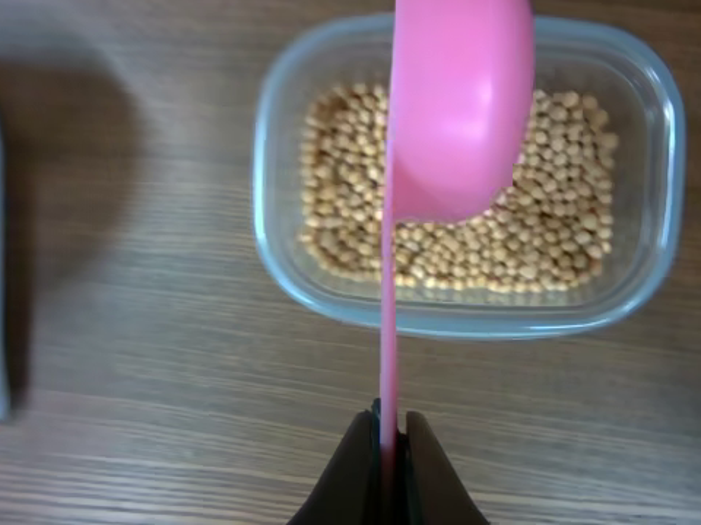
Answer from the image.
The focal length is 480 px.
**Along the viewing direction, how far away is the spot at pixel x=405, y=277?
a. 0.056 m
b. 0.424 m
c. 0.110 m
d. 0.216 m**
d

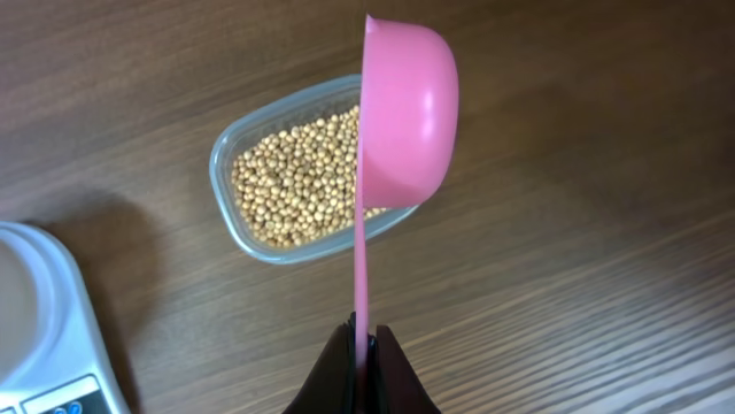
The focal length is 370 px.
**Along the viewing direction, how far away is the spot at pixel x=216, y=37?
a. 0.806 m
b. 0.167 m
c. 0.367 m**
c

